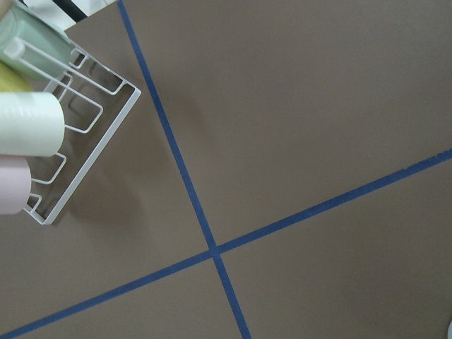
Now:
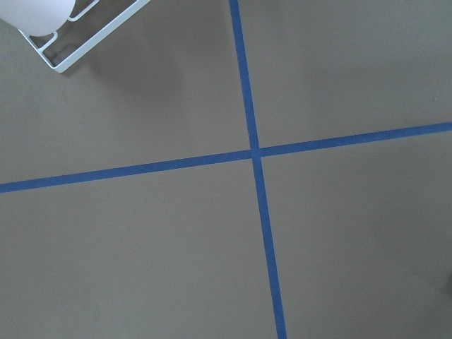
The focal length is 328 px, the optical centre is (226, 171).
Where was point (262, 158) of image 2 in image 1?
[221, 255]
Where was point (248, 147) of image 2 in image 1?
[207, 248]
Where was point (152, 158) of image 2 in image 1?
[130, 278]
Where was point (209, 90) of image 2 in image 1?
[163, 206]
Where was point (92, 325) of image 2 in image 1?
out of view
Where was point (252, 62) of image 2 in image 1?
[193, 172]
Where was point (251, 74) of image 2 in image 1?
[194, 182]
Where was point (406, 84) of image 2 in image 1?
[335, 150]
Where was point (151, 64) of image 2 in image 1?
[114, 197]
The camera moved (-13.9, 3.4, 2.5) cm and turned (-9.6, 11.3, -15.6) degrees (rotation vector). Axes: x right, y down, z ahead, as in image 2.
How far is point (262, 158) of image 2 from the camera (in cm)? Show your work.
In image 1: (221, 255)
Lens distortion: small
With the camera's turn undone = (221, 255) rotated by (9.6, -11.3, 15.6) degrees = (142, 187)
Shift in x = 142 − 262 = -120 px
Pixels from centre = 142 − 226 = -84 px
Depth = (focal length × move right − pixels from centre × move ahead) / shift = (328 × (-13.9) − (-84) × 2.5) / (-120) = (-4559.2 − (-210)) / (-120) = -4349.2 / (-120) = 36.2 cm
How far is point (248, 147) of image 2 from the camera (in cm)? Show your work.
In image 1: (207, 248)
Lens distortion: small
With the camera's turn undone = (207, 248) rotated by (9.6, -11.3, 15.6) degrees = (129, 177)
Shift in x = 129 − 248 = -119 px
Pixels from centre = 129 − 226 = -97 px
Depth = (focal length × move right − pixels from centre × move ahead) / shift = (328 × (-13.9) − (-97) × 2.5) / (-119) = (-4559.2 − (-242.5)) / (-119) = -4316.7 / (-119) = 36.3 cm
